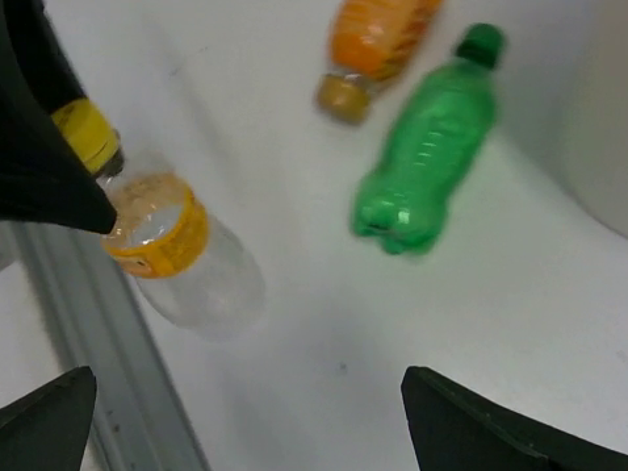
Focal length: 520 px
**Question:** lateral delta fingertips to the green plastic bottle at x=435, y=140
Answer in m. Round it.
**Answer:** Right 0.12 m

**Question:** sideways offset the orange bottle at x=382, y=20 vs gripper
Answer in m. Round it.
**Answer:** Right 0.09 m

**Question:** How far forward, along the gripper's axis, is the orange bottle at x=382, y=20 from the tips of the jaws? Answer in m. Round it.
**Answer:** 0.28 m

